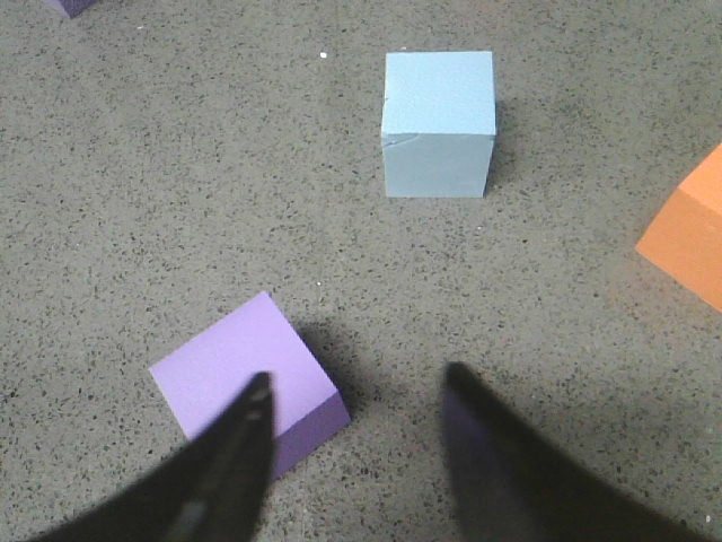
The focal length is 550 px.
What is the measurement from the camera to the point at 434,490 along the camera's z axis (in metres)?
0.267

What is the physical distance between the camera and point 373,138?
37.0 cm

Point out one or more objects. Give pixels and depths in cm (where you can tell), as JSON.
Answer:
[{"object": "lilac cube", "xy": [243, 378]}, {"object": "orange cube", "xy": [688, 232], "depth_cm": 27.8}]

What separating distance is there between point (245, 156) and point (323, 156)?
52 mm

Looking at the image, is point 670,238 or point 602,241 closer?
point 670,238

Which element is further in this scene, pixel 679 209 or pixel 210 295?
pixel 210 295

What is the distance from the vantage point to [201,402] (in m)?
0.236

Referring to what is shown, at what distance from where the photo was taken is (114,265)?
33.9 centimetres

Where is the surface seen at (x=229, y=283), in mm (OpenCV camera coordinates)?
(-75, 15, 327)

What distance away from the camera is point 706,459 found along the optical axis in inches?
10.41

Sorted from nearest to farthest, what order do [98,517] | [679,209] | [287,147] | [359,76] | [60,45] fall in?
[98,517]
[679,209]
[287,147]
[359,76]
[60,45]

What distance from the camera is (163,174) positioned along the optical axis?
36.8 cm

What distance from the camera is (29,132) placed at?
39.4 cm

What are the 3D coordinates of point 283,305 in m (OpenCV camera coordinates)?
(-0.042, 0.027, 0.318)

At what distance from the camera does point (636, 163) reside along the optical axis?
1.127 ft

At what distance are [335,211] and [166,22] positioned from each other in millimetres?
226

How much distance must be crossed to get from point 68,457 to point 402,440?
0.563ft

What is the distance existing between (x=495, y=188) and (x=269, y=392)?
0.877 ft
